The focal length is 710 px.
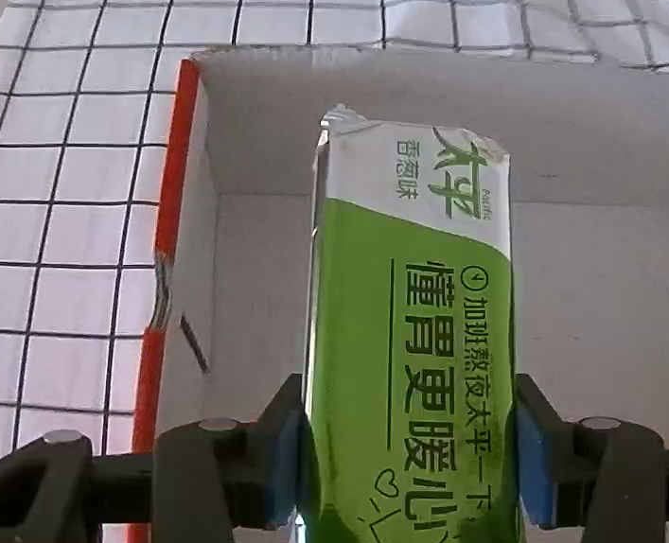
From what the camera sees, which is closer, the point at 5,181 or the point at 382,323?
the point at 382,323

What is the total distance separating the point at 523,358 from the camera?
336mm

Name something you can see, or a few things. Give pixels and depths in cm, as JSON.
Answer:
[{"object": "open white box", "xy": [473, 102], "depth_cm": 30.3}]

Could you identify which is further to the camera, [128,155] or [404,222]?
[128,155]

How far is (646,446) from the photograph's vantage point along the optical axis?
0.090m

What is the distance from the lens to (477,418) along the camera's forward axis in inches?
4.74

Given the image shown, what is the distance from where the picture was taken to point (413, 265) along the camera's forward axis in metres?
0.127

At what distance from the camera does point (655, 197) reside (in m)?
0.360

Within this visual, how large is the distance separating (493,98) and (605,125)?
0.194 feet

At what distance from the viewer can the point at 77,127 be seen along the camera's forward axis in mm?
387

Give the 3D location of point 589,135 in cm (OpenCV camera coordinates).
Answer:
(12.2, -6.5, 32.0)

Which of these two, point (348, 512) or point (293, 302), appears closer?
point (348, 512)

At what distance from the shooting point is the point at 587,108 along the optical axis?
30.3 centimetres

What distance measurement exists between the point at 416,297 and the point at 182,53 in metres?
0.335

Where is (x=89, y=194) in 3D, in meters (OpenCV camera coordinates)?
(-0.134, -0.040, 0.369)

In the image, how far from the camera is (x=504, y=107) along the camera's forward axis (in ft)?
1.004

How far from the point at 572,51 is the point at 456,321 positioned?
0.355m

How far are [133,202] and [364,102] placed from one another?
5.56 inches
